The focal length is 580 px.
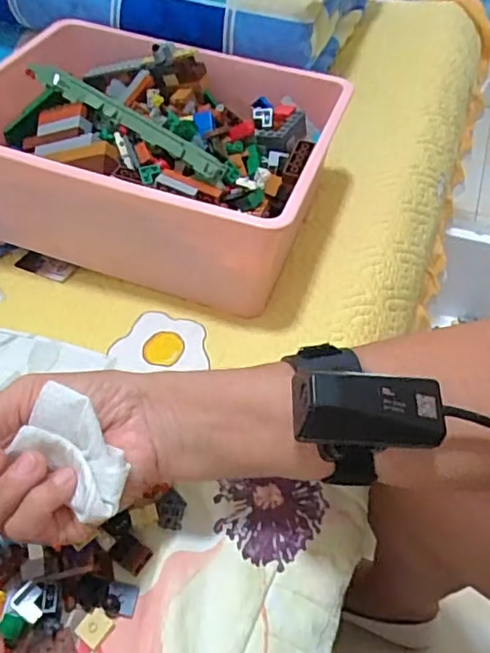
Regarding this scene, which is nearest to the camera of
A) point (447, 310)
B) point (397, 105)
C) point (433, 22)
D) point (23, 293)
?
point (23, 293)

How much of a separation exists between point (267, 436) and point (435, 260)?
487mm

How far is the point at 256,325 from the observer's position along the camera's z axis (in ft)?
1.550

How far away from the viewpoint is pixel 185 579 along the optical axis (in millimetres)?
324

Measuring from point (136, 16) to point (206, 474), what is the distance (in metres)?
0.512

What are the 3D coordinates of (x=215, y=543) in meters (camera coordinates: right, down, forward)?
(-0.017, 0.127, 0.338)

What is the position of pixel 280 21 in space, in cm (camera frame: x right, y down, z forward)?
(3.3, -28.8, 55.4)

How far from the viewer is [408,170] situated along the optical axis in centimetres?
63.4

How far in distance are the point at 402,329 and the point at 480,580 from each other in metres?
0.215

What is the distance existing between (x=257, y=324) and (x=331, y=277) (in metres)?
0.085

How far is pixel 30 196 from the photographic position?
45.3 centimetres

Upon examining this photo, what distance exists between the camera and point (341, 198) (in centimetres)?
59.2

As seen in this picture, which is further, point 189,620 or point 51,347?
point 51,347

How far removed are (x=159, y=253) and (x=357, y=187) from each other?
24.6 centimetres

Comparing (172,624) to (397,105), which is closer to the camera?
(172,624)

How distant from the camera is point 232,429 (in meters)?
0.302

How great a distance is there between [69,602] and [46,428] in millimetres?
106

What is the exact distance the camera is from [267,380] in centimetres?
31.2

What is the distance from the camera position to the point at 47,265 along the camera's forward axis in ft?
1.697

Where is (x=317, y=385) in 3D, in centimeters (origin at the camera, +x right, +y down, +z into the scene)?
(3.2, 2.6, 26.0)

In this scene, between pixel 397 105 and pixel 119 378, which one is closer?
pixel 119 378

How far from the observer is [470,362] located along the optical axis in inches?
12.22

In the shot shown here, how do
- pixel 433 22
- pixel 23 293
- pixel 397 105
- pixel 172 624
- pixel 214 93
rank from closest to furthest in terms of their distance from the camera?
pixel 172 624 < pixel 23 293 < pixel 214 93 < pixel 397 105 < pixel 433 22
